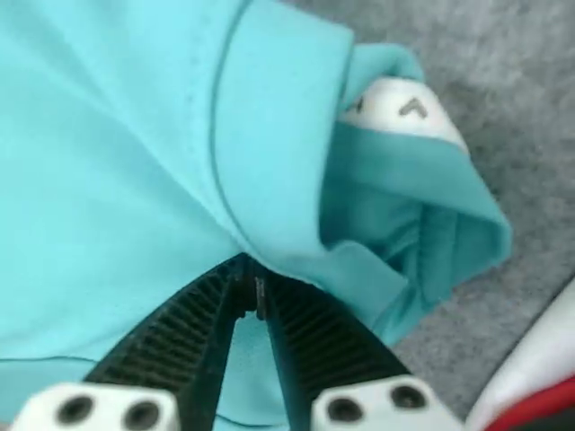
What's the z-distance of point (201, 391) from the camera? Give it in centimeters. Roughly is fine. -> 9 centimeters.
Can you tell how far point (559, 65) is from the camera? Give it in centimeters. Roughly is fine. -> 8 centimeters.
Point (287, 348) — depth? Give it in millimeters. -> 91 millimeters.
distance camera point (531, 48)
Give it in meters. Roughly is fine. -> 0.08 meters.
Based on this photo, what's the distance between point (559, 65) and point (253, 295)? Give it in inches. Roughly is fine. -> 4 inches.
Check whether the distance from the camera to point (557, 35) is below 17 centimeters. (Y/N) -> Y.
